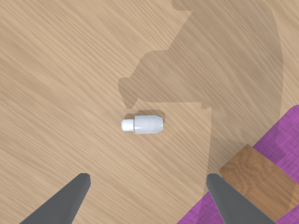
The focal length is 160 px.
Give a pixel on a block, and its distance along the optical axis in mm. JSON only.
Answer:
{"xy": [263, 182], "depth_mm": 139}

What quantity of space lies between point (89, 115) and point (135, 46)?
0.085m

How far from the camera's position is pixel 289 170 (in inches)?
7.40

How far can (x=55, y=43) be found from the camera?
14.8 cm

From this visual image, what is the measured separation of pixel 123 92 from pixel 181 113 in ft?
0.212

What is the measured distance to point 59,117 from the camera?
6.60 inches

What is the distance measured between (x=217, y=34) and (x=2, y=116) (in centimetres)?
23.4

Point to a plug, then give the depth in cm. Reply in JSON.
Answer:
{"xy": [143, 124], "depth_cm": 15.2}

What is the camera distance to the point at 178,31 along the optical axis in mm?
147

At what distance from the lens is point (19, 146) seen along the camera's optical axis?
176 mm

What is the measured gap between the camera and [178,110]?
0.167 m

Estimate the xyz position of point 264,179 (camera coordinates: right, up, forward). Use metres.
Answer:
(0.100, -0.059, 0.139)

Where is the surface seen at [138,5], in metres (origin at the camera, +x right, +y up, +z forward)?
(-0.010, 0.095, 0.141)

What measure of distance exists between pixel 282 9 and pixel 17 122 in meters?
0.284

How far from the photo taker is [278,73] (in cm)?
15.9

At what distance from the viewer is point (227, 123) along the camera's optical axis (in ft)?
0.564
